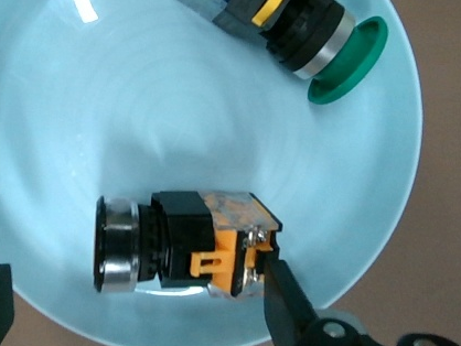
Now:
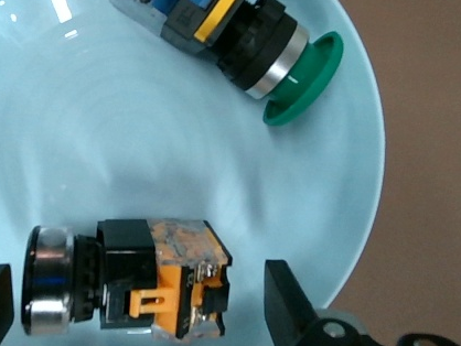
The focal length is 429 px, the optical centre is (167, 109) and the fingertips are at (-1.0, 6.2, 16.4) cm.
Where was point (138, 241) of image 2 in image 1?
[195, 210]
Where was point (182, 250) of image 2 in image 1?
[235, 218]
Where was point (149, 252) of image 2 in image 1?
[206, 218]
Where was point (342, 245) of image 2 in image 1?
[376, 219]
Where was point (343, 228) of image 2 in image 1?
[378, 205]
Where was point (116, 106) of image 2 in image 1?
[169, 86]
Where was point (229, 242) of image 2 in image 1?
[275, 212]
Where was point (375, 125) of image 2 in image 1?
[413, 106]
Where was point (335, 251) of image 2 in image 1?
[370, 225]
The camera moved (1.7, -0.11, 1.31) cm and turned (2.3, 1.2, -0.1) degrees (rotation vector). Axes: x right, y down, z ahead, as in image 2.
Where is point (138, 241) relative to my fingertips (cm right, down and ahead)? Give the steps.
Match in image 1: (195, 210)
Lens distortion: small
With the camera's turn undone = (195, 210) rotated by (-2.3, -1.2, 0.1) degrees = (186, 228)
Disparity in x = 186 − 138 = 48 px
Pixels from centre = 186 − 167 = 19 px
Depth = (focal length × move right − pixels from centre × move ahead) ÷ disparity = (429 × 1.7 − 19 × 1.31) ÷ 48 = (729.3 − 24.89) ÷ 48 = 704.41 ÷ 48 = 14.7 cm
Right of the camera = (x − centre x) × depth ÷ focal length = (138 − 167) × 14.7 ÷ 429 = -1.0 cm
Down from the camera = (y − centre y) × depth ÷ focal length = (241 − 109) × 14.7 ÷ 429 = 4.5 cm
Offset = (right, down, depth) − fingertips = (-1.0, 4.5, 14.7) − (-1.0, 6.2, 16.4) = (0.0, -1.7, -1.7) cm
Between the fingers? no
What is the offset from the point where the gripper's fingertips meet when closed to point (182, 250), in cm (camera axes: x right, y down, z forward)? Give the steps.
Match in image 1: (235, 218)
Lens distortion: small
With the camera's turn undone = (235, 218) rotated by (-2.3, -1.2, 0.1) degrees = (226, 236)
Disparity in x = 226 − 182 = 44 px
Pixels from centre = 226 − 167 = 59 px
Depth = (focal length × move right − pixels from centre × move ahead) ÷ disparity = (429 × 1.7 − 59 × 1.31) ÷ 44 = (729.3 − 77.29) ÷ 44 = 652.01 ÷ 44 = 14.8 cm
Right of the camera = (x − centre x) × depth ÷ focal length = (182 − 167) × 14.8 ÷ 429 = 0.5 cm
Down from the camera = (y − centre y) × depth ÷ focal length = (250 − 109) × 14.8 ÷ 429 = 4.9 cm
Offset = (right, down, depth) − fingertips = (0.5, 4.9, 14.8) − (-1.0, 6.2, 16.4) = (1.5, -1.3, -1.6) cm
Between the fingers? maybe
